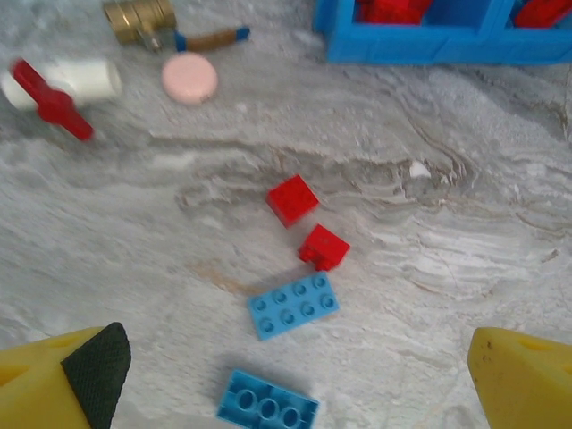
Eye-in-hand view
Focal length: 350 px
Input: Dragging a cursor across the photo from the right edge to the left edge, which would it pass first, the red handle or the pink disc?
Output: the pink disc
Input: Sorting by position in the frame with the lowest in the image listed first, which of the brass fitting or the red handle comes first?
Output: the red handle
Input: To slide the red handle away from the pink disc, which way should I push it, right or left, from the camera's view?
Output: left
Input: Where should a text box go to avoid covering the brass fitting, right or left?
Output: right
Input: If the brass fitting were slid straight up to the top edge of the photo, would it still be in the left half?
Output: yes
